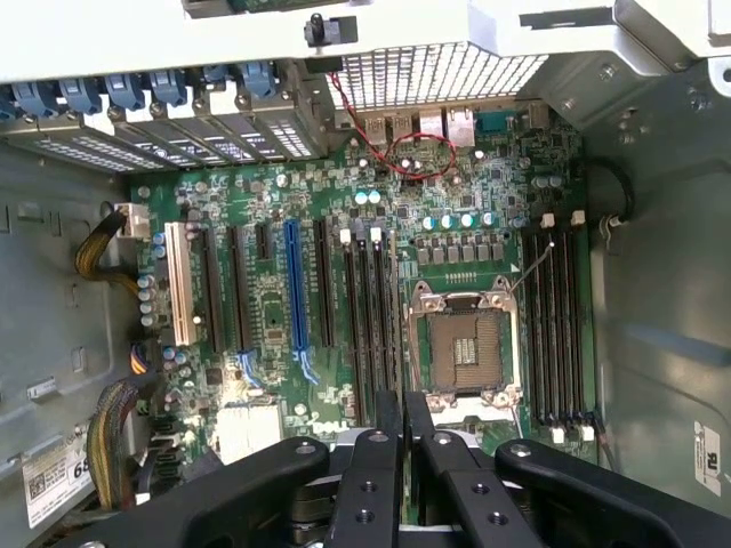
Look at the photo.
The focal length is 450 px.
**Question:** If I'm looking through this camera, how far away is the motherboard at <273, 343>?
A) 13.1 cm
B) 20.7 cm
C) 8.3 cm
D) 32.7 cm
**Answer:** D) 32.7 cm

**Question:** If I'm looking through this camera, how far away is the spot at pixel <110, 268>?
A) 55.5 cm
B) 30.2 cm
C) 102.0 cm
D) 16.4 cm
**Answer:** B) 30.2 cm

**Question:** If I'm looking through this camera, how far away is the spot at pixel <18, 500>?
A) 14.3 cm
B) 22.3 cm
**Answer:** B) 22.3 cm

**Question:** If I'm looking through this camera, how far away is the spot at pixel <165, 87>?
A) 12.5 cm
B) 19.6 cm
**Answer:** B) 19.6 cm

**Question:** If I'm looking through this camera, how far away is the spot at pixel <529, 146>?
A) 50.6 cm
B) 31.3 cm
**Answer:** B) 31.3 cm

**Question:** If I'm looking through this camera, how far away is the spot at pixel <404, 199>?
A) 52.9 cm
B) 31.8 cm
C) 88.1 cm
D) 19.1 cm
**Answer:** B) 31.8 cm

